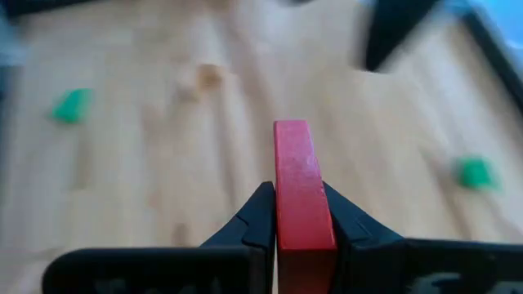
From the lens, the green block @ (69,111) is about 394 millimeters away.
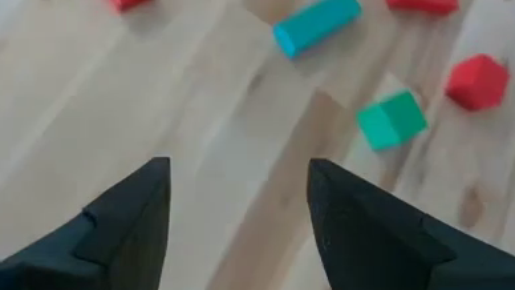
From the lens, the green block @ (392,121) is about 295 millimeters away.
